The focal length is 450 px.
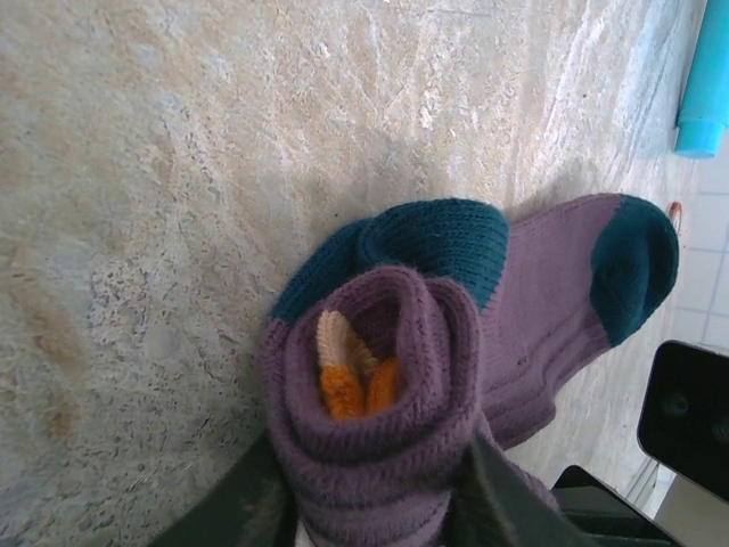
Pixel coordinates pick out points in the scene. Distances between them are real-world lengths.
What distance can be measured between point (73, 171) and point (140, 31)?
0.02 m

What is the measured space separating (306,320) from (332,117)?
0.138ft

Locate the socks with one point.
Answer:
(376,376)

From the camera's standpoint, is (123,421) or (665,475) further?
(665,475)

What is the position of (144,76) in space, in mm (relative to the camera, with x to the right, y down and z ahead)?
(-32, -29, 66)

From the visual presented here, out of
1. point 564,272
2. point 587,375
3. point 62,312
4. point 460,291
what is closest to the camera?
point 62,312

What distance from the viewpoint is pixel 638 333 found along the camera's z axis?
345mm

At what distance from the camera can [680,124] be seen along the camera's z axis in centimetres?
31.7

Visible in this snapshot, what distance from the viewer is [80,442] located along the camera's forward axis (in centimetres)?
6.7

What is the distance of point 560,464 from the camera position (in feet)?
0.82

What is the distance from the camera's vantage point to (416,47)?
0.11 metres

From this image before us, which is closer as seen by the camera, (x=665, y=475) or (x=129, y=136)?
(x=129, y=136)

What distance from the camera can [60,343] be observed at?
2.49 inches

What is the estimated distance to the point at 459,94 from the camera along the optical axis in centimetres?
12.3

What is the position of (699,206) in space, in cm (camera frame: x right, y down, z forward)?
(37.1, -7.6, 48.6)

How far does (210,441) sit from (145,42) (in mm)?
68

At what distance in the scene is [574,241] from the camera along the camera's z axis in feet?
0.54

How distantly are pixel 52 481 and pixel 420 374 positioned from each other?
58mm
